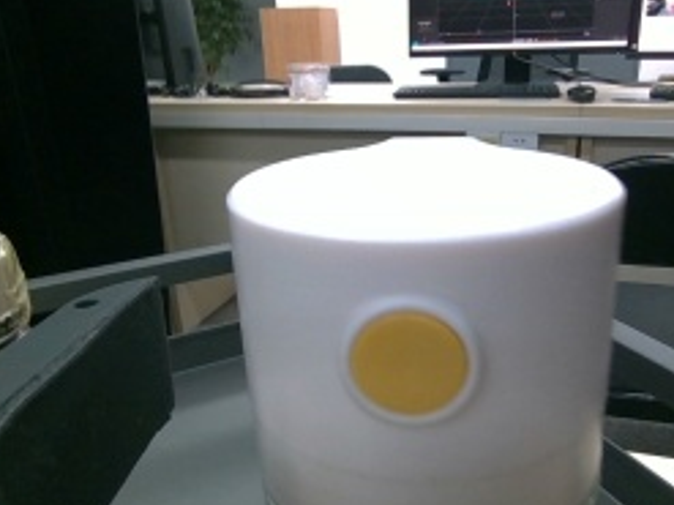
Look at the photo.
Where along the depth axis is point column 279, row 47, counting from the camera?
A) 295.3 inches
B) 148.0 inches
B
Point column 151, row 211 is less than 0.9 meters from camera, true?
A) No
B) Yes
A
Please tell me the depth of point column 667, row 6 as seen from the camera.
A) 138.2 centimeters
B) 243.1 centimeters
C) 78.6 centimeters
A
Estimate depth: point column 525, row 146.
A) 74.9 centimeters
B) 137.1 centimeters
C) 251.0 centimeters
B
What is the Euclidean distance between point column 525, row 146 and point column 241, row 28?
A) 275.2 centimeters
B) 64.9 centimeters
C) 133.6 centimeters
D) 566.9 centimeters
A
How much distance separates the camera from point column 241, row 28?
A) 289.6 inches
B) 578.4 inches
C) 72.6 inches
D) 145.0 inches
D
